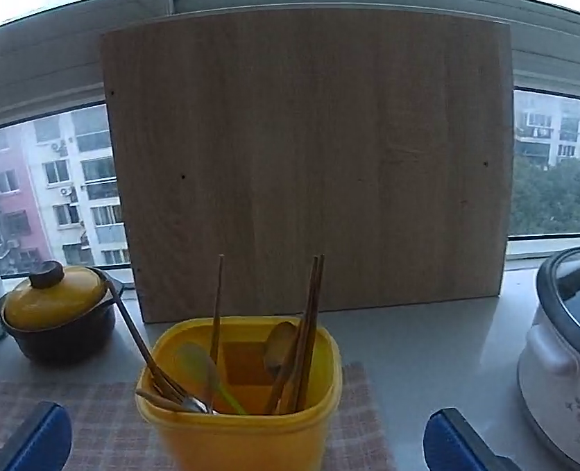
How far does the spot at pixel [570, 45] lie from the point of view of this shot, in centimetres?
53.4 centimetres
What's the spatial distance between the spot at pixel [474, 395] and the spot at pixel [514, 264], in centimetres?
35.9 centimetres
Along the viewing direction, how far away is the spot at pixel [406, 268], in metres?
0.590 metres
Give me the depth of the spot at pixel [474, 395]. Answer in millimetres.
433 millimetres
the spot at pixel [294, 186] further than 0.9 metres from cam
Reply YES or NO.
NO
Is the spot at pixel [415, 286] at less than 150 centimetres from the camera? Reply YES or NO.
YES
